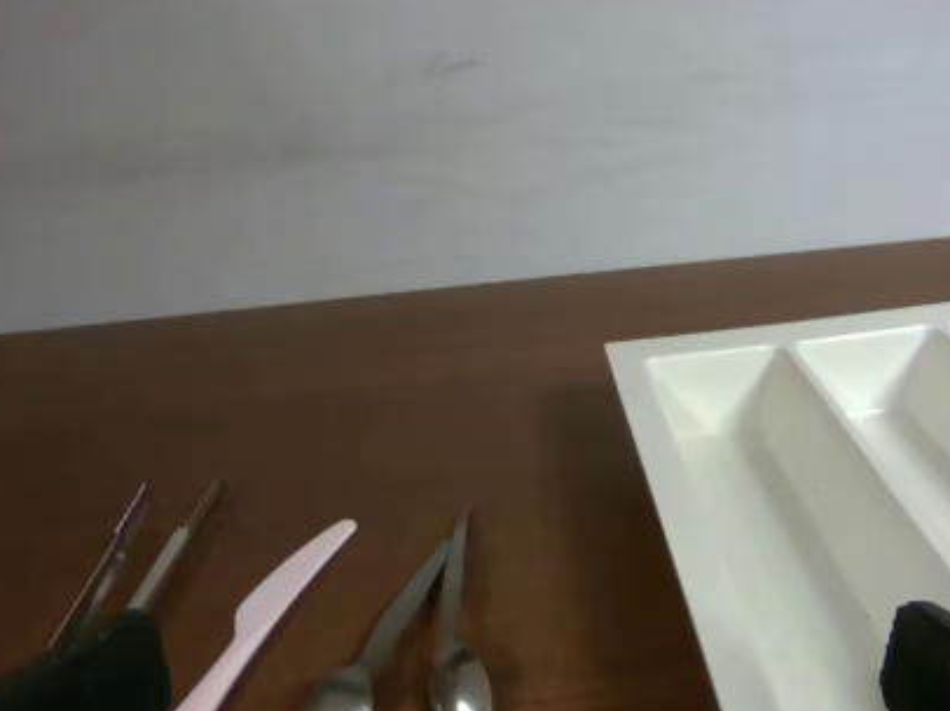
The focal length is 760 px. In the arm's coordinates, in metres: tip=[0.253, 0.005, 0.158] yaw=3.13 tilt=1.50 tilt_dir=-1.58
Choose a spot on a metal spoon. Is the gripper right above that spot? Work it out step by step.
Metal spoon: at (459, 677)
Where the gripper would land: below the image
Gap right in the image: about -0.041 m
Gap up in the image: about 0.127 m
Image right, in the arm's axes = (cos(yaw), sin(yaw)) = (cos(3.13), sin(3.13)) = (-1.000, 0.012)
Image up, in the arm's axes = (-sin(yaw), cos(yaw)) = (-0.012, -1.000)
Move = gap right * image right + gap up * image up = -0.041 * (-1.000, 0.012) + 0.127 * (-0.012, -1.000) = (0.039, -0.127) m
New position = tip + move = (0.253, 0.005) + (0.039, -0.127) = (0.292, -0.122) m
Distance to move = sqrt(0.039^2 + (-0.127)^2) = 0.133 m
Lined up (within 0.02 m)? 0.133 >= 0.02, so no
